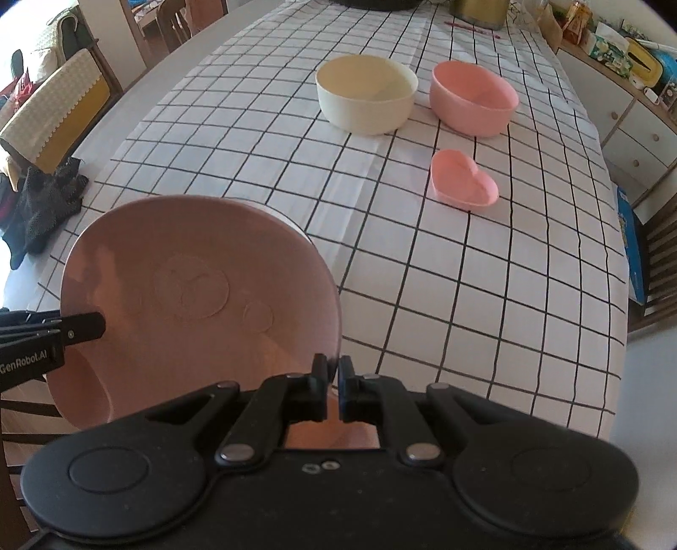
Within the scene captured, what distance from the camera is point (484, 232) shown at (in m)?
0.271

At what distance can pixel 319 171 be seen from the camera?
29.8 cm

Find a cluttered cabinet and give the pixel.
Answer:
(626, 114)

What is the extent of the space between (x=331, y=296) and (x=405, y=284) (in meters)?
0.123

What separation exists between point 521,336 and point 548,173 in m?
0.221

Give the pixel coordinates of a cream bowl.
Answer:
(366, 94)

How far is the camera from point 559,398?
212 millimetres

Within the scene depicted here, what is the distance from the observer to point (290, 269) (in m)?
0.155

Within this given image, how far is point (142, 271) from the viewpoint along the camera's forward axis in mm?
161

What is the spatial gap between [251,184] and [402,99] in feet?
0.564

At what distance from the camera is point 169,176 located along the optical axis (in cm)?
30.5

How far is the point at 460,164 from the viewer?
284mm

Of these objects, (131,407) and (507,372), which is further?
(507,372)

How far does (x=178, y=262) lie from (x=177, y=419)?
0.113 m

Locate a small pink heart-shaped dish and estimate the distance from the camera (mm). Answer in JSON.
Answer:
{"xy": [463, 180], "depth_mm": 282}

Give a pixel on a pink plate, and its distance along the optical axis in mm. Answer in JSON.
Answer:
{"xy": [190, 287], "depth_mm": 165}

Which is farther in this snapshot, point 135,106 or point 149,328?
point 135,106

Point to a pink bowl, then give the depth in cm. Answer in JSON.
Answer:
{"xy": [474, 97], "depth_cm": 33.3}

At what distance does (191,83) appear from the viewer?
37.8cm

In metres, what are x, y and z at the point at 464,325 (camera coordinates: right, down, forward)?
(0.109, 0.031, 0.240)

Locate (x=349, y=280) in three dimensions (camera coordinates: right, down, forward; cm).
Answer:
(1.5, -0.6, 25.6)

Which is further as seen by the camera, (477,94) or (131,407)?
(477,94)
